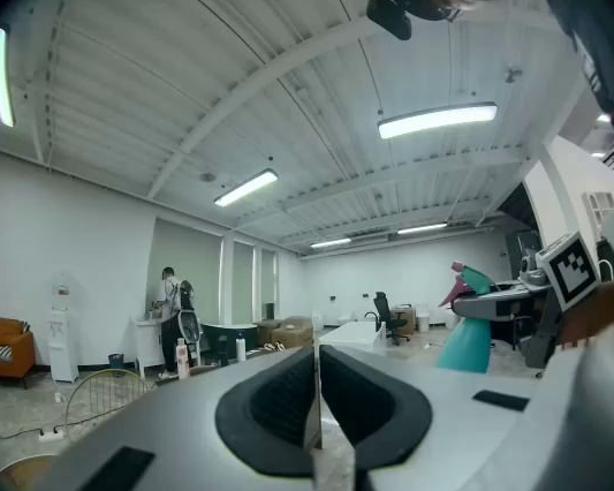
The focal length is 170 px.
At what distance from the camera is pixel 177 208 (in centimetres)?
272.6

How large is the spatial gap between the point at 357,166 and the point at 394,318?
3.46 m

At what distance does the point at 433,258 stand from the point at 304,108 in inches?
190.17

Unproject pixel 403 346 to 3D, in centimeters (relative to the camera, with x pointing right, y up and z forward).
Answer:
(194.8, -201.9, 288.8)

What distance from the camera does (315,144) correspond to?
76.16 inches

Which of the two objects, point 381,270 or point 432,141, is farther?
point 381,270

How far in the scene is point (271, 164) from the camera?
2.25 metres

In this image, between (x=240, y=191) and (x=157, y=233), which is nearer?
(x=240, y=191)

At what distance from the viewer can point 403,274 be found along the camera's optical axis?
4.56 m

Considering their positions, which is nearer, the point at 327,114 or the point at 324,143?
the point at 327,114

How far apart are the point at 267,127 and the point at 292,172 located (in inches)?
32.65

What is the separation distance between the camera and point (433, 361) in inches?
78.13

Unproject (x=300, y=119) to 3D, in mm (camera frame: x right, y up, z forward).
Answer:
(-77, 1307, 1587)

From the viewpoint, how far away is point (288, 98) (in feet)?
4.41

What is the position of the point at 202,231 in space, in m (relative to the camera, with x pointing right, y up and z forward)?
(-2.251, 0.327, 3.423)

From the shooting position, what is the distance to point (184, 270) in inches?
117.04

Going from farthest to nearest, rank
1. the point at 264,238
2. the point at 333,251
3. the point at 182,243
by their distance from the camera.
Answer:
the point at 333,251 > the point at 264,238 > the point at 182,243

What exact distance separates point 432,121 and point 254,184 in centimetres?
207.6

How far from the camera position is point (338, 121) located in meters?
1.61

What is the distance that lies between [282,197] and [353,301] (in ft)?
12.41

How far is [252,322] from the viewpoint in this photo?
4.07 metres

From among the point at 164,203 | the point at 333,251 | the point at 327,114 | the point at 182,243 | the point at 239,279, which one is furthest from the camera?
the point at 333,251

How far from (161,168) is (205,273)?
2.19 meters
